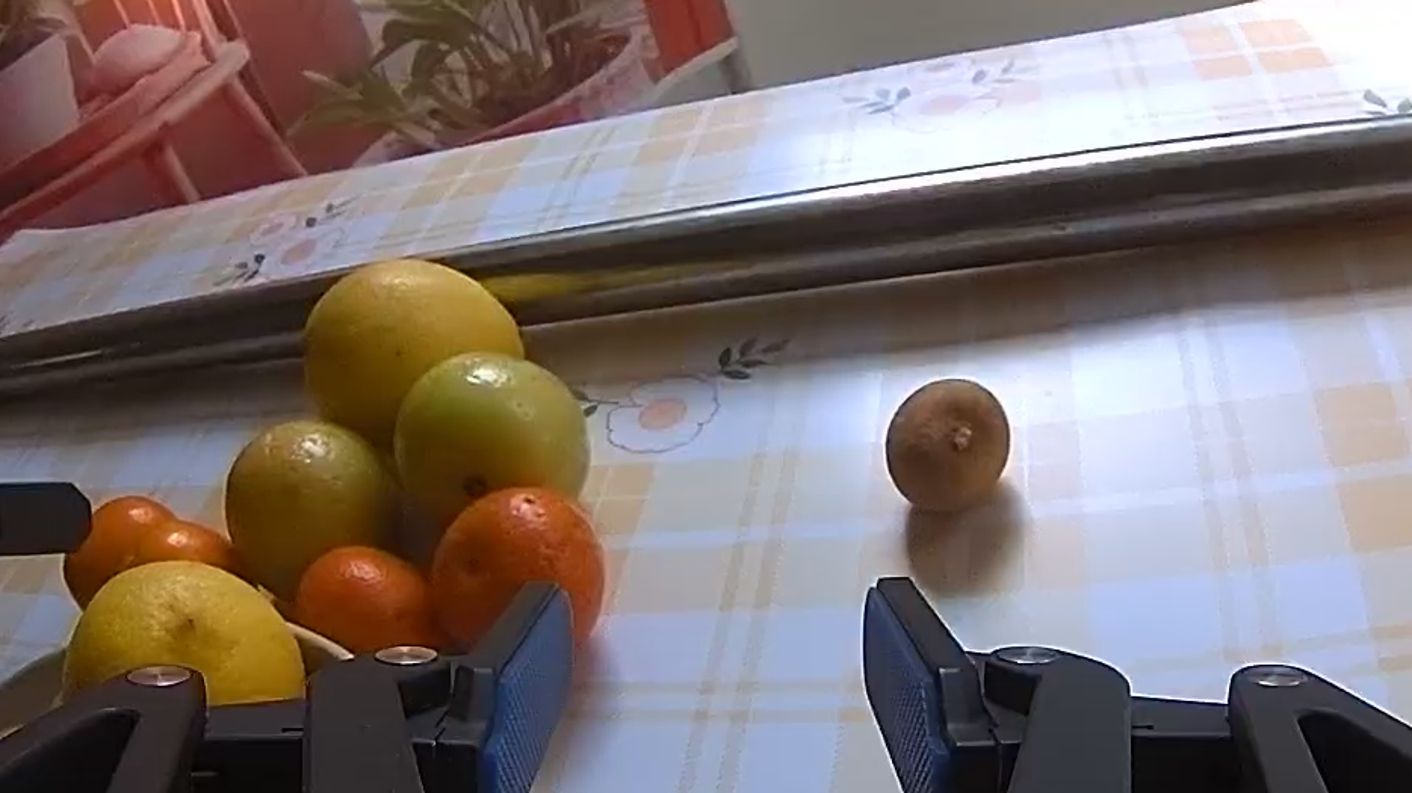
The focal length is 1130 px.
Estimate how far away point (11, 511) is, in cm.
24.6
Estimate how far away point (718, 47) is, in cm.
122.9
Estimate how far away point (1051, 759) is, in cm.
7.9
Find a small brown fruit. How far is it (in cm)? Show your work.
Location: (950, 440)
Endpoints: (947, 379), (947, 511)
Apparent size = 511 - 379 = 132 px
True size ~ 2.8 cm
Depth = focal length * true size / apparent size = 1130 * 2.8 / 132 = 24.0 cm
